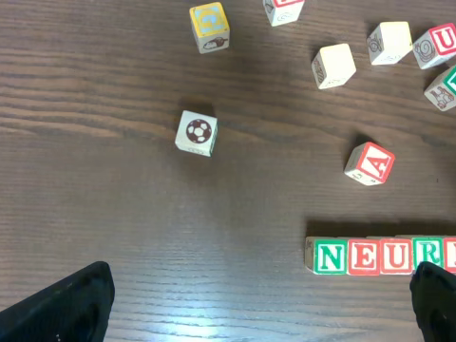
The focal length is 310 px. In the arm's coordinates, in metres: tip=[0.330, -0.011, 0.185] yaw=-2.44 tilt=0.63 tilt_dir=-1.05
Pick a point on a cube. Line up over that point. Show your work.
Cube: pixel (370, 163)
Spot straight below the gripper: (230, 241)
Gap right in the picture ≈ 0.122 m
Gap up in the picture ≈ 0.071 m
Picture right, in the arm's axes = (cos(yaw), sin(yaw)) = (cos(-2.44), sin(-2.44)) = (-0.764, -0.645)
Picture up, in the arm's axes = (-sin(yaw), cos(yaw)) = (0.645, -0.764)
Move = gap right × picture right + gap up × picture up = 0.122 × (-0.764, -0.645) + 0.071 × (0.645, -0.764) = (-0.047, -0.133) m
New position = tip + move = (0.330, -0.011) + (-0.047, -0.133) = (0.283, -0.144) m
Distance to move = √((-0.047)² + (-0.133)²) = 0.141 m
Already lined up (within 0.02 m)? 0.141 ≥ 0.02, so no
